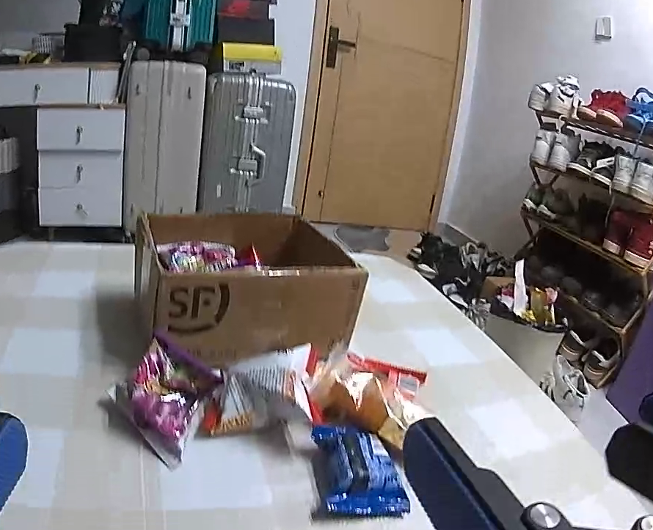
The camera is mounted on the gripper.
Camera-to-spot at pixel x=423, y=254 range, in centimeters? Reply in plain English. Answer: The spot at pixel x=423, y=254 sits about 263.1 cm away.
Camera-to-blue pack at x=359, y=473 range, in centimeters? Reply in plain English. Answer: The blue pack at x=359, y=473 sits about 35.4 cm away.
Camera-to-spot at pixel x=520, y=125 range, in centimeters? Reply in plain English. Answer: The spot at pixel x=520, y=125 sits about 262.9 cm away.
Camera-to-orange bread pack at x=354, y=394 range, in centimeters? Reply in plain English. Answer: The orange bread pack at x=354, y=394 sits about 43.1 cm away.
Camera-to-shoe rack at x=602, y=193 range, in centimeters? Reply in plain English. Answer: The shoe rack at x=602, y=193 sits about 190.2 cm away.
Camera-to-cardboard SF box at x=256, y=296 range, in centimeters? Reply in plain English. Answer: The cardboard SF box at x=256, y=296 sits about 48.2 cm away.
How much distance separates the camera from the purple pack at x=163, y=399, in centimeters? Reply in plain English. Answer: It's about 38.6 cm away.
